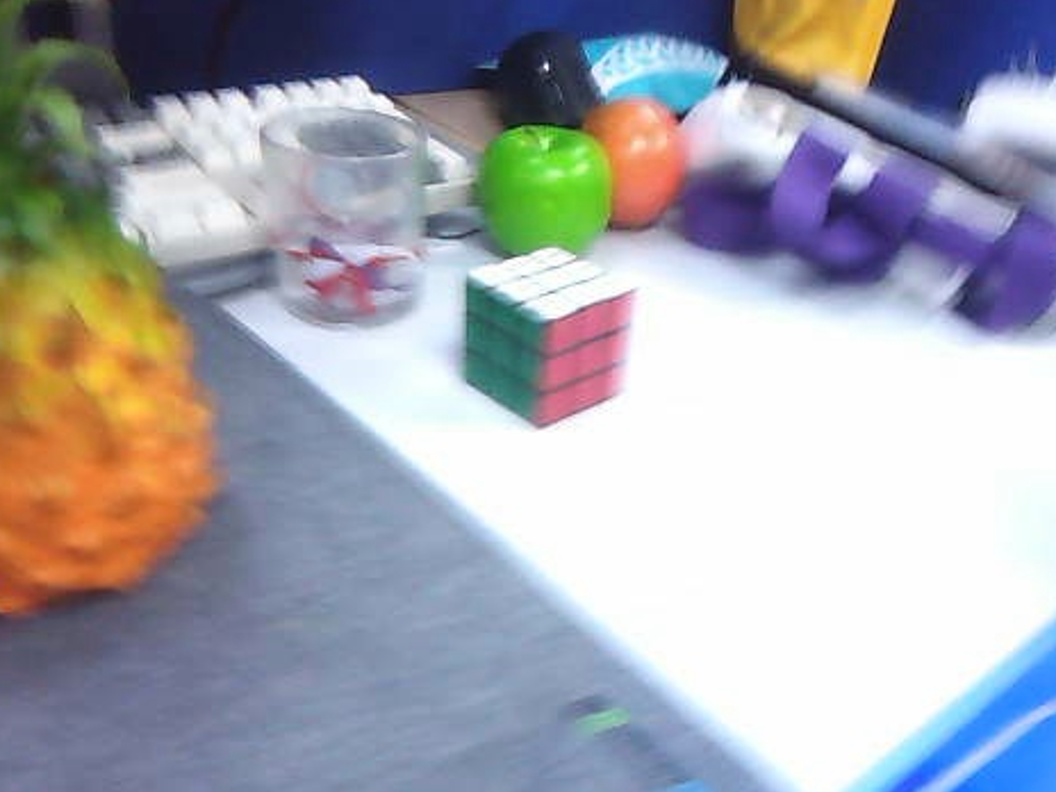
Prompt: Find the true width of the cube. Give it in m.
Response: 0.074 m

Prompt: How far from the camera would you say the cube is, in m?
Response: 0.440 m

Prompt: Find the distance between the apple at column 542, row 174 and the camera. Give it in m.
Response: 0.578 m

Prompt: Report the point-to-point distance between the apple at column 542, row 174 and the cube at column 547, row 319. Give it in m.
Response: 0.172 m

